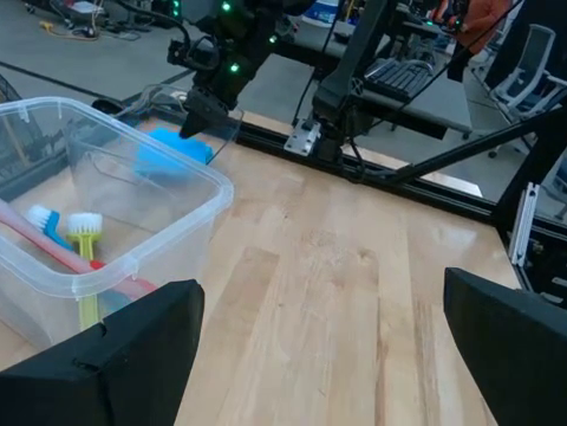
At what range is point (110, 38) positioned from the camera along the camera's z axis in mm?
3867

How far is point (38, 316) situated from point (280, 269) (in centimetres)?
27.7

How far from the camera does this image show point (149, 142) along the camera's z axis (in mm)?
393

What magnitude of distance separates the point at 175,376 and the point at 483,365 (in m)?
0.071

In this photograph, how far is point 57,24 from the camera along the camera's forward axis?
379.9cm

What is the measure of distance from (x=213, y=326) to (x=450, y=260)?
1.299ft

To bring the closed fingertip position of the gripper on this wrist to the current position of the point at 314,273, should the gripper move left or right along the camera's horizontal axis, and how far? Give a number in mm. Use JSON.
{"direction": "right", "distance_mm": 31}

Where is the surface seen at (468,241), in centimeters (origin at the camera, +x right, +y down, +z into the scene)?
(32.2, 5.1, 66.3)

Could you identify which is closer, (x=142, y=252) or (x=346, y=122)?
(x=142, y=252)

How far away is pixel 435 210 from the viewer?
72.9 centimetres

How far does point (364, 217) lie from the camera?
25.61 inches

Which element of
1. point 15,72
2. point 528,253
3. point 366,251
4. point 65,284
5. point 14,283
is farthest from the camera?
point 15,72

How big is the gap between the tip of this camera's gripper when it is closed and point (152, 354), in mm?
50

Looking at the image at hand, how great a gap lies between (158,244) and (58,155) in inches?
10.84

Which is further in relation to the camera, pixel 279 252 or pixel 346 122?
pixel 346 122

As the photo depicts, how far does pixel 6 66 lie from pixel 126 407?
11.666 ft

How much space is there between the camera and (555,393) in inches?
2.63

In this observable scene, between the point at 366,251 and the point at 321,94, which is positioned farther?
the point at 321,94

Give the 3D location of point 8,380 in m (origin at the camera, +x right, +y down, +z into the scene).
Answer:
(-0.031, 0.019, 0.043)

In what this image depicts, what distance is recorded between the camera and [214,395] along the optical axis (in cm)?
34.4

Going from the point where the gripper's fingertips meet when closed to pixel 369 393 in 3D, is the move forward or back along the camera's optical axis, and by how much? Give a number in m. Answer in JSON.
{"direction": "forward", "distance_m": 0.273}

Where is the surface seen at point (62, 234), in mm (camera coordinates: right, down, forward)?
(-266, 26, 456)

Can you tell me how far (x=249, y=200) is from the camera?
2.013ft

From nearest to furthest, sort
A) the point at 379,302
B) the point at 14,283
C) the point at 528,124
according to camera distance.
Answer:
the point at 14,283 → the point at 379,302 → the point at 528,124

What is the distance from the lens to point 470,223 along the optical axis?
2.369 feet

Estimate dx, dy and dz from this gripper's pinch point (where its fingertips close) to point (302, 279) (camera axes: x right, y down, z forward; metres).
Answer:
(0.015, 0.066, 0.386)

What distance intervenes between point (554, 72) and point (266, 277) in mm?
4024
